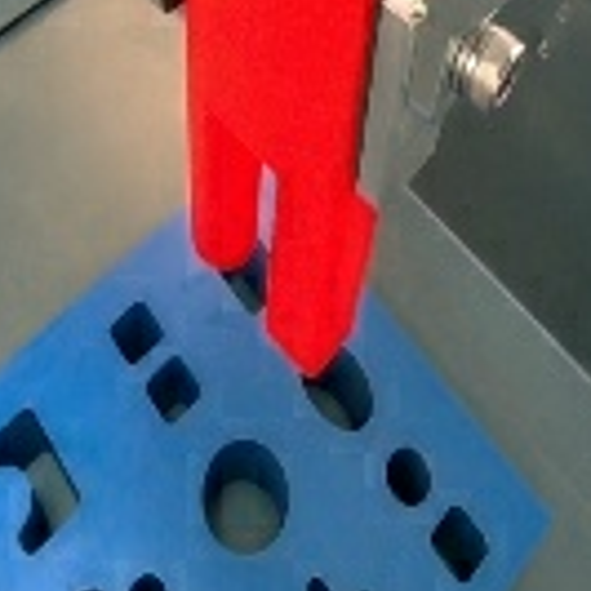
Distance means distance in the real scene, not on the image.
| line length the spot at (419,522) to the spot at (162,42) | 12.9 in |
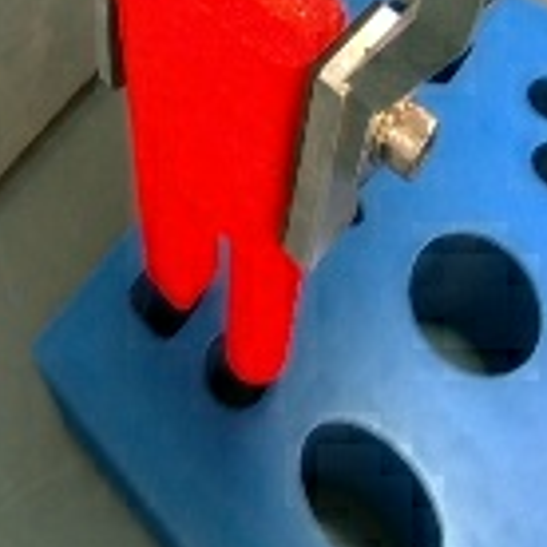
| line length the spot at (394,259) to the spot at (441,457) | 2.2 in |
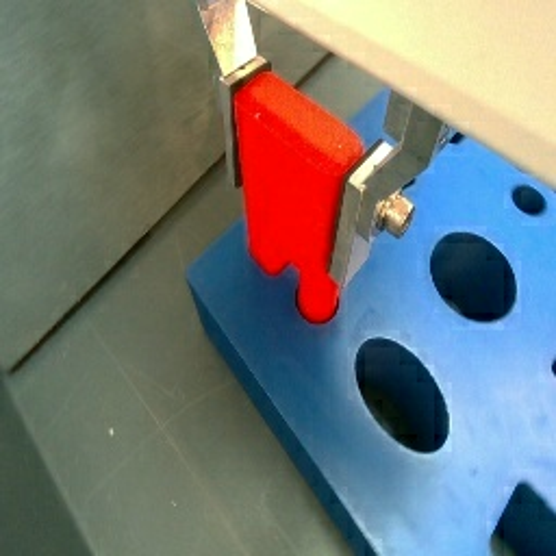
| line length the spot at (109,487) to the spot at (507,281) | 9.1 in |
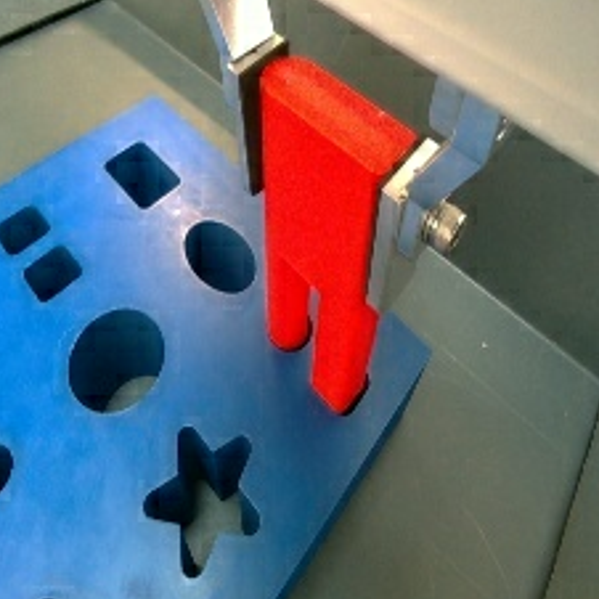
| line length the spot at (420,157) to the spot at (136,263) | 6.4 in |
